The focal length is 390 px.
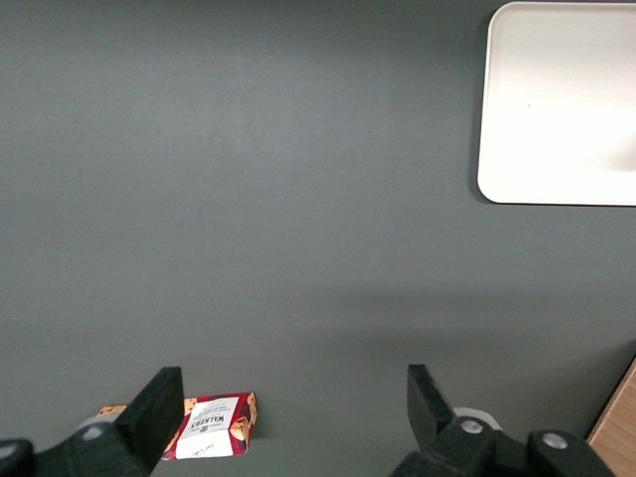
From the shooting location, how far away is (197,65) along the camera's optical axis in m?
0.530

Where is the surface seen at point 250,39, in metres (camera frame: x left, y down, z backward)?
(0.096, -0.281, -0.526)

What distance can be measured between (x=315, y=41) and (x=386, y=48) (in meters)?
0.098

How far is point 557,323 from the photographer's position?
581 millimetres

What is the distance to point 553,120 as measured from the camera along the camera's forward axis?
541 mm

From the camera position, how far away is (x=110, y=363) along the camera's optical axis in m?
0.590

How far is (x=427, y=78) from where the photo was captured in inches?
21.08

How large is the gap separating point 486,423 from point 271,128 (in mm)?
500

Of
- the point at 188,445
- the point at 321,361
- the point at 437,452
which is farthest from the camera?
the point at 321,361

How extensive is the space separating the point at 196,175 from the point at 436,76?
0.367m

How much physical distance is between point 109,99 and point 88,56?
0.204 ft

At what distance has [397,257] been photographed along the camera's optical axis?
56.8 cm

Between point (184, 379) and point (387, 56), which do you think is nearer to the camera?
point (387, 56)

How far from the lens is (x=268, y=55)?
0.529m

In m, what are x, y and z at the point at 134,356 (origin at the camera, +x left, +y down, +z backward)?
(0.286, 0.173, -0.589)

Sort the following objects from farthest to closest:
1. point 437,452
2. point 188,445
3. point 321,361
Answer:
point 321,361, point 188,445, point 437,452

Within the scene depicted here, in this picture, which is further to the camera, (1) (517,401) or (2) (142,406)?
(1) (517,401)

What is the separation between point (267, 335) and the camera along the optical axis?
58.5cm

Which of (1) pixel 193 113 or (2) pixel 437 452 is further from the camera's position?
(1) pixel 193 113

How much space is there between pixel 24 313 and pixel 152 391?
23.77 inches

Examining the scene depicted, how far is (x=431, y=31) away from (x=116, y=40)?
17.03 inches

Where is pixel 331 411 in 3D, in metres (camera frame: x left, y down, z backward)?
(-0.017, 0.263, -0.602)

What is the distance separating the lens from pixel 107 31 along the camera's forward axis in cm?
52.3
